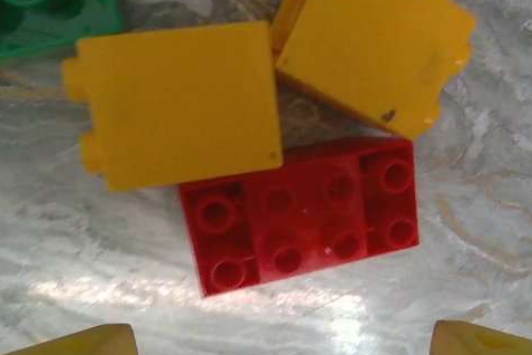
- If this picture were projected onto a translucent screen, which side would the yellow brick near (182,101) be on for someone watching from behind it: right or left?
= right
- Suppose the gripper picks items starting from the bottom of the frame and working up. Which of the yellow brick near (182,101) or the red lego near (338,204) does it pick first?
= the red lego
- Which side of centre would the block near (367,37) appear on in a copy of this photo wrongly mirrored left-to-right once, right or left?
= left
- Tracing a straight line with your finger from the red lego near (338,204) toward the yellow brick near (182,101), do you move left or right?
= left
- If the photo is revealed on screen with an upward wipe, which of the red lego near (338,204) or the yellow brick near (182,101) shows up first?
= the red lego
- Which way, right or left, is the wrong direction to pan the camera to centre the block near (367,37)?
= left
